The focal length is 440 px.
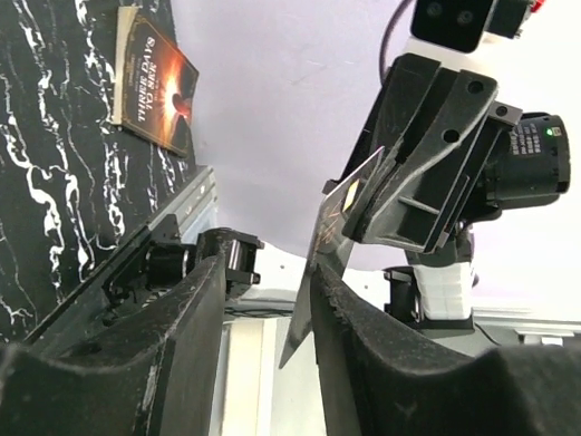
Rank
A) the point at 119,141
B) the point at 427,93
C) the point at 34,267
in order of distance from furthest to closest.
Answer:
1. the point at 119,141
2. the point at 34,267
3. the point at 427,93

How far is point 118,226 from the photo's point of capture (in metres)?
0.514

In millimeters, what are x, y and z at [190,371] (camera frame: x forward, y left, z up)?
(75, 17, -26)

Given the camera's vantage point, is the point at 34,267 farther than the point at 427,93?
Yes

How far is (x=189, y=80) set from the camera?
0.684m

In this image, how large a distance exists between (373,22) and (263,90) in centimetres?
20.4

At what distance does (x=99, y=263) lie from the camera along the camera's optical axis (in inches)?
18.78

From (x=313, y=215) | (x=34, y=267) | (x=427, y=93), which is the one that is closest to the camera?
(x=427, y=93)

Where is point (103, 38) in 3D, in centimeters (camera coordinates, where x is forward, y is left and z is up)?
(47.6, 21.1, 20.2)

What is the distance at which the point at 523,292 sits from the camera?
80.7 cm

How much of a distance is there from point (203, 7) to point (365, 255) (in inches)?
20.13

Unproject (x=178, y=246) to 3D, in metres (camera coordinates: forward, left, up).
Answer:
(0.569, 0.146, -0.038)

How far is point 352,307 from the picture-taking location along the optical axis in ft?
0.316

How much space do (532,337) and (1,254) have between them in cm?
83.9

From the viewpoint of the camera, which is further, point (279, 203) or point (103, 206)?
point (279, 203)

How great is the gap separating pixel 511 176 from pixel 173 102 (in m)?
0.489

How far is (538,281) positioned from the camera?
79.2 centimetres

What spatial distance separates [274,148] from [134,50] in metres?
0.320

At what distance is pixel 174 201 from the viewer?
0.668 m

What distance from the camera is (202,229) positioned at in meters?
0.788

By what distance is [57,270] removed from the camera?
40.7cm

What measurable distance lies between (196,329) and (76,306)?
16.21 inches
